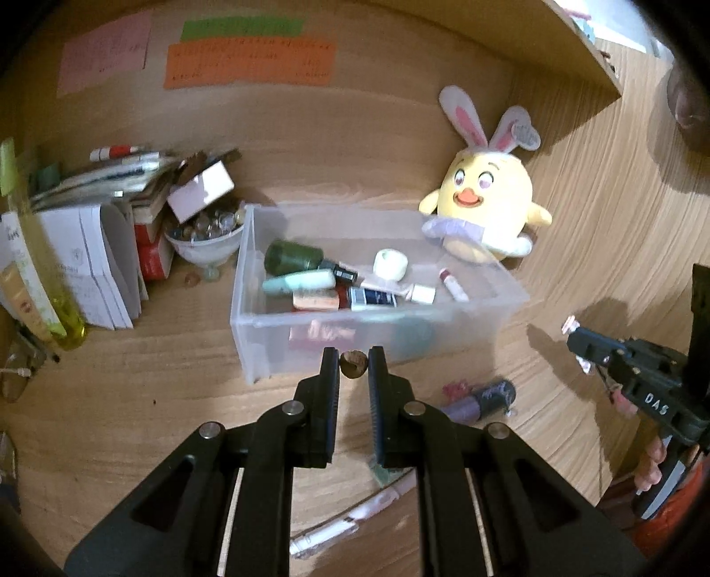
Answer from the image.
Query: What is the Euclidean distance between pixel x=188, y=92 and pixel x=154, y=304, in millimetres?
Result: 252 mm
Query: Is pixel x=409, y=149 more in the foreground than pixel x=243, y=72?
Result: No
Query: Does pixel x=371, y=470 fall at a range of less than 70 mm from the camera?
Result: No
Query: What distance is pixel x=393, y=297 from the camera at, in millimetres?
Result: 289 mm
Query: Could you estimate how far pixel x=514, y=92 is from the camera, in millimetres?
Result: 326 mm
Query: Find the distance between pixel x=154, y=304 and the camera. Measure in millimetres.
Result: 238 mm
